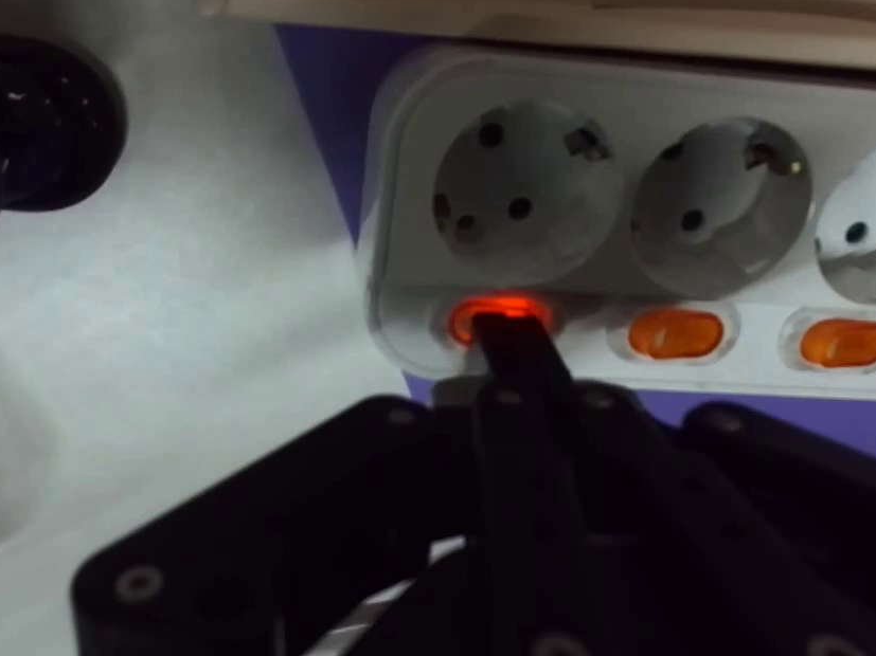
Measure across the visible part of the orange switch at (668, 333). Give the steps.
Actual span ≈ 2.2 cm
Edge pixels: (629, 333), (722, 333)
Span in pixels = 722 − 629 = 93 px
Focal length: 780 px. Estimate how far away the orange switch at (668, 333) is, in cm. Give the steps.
Depth = focal length × actual span ÷ span in pixels = 780 × 2.2 ÷ 93 = 18.5 cm
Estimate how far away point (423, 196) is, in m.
0.160
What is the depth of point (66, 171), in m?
0.178
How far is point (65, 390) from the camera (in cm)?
21.3
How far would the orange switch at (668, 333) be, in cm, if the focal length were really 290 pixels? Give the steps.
Depth = focal length × actual span ÷ span in pixels = 290 × 2.2 ÷ 93 = 6.9 cm
